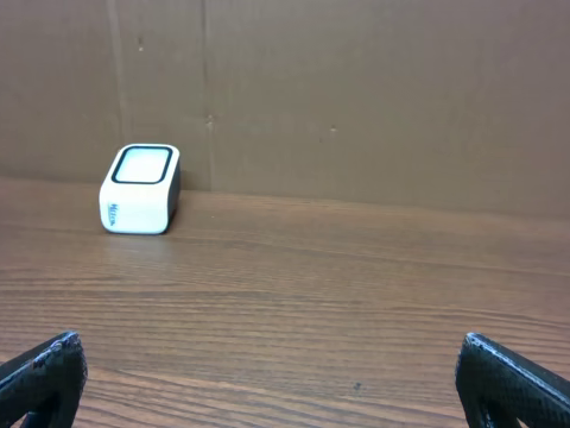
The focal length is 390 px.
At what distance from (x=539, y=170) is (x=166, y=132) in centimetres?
57.4

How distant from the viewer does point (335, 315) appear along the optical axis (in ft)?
1.255

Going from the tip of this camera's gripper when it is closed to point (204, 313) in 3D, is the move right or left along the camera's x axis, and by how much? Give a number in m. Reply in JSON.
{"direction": "left", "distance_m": 0.074}

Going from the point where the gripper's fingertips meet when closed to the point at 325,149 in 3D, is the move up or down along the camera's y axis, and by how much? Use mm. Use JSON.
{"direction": "up", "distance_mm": 134}

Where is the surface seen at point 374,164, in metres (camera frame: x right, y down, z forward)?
(0.138, -0.076, 0.603)

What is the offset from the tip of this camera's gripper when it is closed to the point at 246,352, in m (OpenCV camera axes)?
(-0.029, 0.086, 0.239)

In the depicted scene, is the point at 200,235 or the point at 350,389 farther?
the point at 200,235

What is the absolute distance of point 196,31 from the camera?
0.542m

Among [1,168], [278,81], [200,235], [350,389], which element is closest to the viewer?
[350,389]

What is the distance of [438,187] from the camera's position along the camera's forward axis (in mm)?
611

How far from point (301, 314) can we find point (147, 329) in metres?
0.146

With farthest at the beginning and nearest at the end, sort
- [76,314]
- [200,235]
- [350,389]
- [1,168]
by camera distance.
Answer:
[1,168] → [200,235] → [76,314] → [350,389]

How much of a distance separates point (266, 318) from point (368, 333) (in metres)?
0.097

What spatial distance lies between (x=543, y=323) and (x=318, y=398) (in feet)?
0.813

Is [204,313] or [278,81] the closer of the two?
[204,313]

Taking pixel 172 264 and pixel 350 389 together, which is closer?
pixel 350 389

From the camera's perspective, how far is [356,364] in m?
0.328

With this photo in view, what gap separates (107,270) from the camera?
1.405ft

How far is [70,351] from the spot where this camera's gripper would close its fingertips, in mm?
46

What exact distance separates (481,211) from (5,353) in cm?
64.0

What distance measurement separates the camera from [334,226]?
1.805ft

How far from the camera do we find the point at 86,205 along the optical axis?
578mm

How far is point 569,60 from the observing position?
52.2cm

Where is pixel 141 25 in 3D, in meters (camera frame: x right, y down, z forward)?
(-0.207, -0.273, 0.545)

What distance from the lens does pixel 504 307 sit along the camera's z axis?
1.334 ft

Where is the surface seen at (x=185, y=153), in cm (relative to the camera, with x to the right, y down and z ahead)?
(-16.2, -9.7, 62.0)

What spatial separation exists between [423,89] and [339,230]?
0.760 feet
